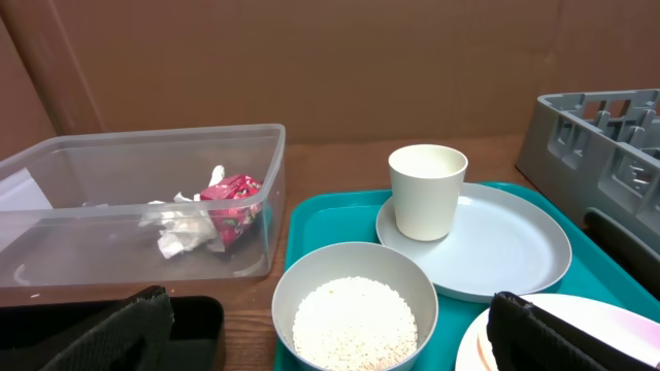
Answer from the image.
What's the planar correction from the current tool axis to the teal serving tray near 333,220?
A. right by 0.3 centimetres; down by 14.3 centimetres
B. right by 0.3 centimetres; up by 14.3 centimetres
A
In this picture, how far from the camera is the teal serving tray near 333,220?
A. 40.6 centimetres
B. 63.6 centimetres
A
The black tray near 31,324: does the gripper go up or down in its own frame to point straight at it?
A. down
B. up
A
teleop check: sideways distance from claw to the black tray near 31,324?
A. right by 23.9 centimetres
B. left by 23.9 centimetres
B
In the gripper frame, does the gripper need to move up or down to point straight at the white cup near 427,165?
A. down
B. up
A
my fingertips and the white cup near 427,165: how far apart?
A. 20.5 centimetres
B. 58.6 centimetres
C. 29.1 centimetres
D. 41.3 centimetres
C
